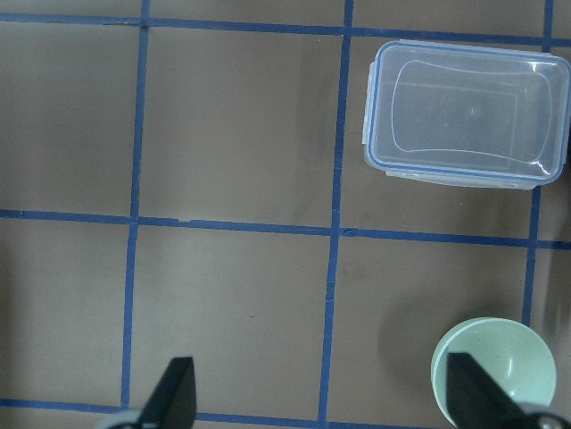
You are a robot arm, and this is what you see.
<question>Depth estimate for the spot at pixel (379,112), please. (in mm) Leave out the unit.</question>
<answer>417</answer>
<question>Guess how far the spot at pixel (28,399) is from the lens. (in mm) Leave out the unit.</question>
<answer>514</answer>
<question>Depth reading at the spot at pixel (400,24) (mm)? Leave out the unit.</question>
<answer>490</answer>
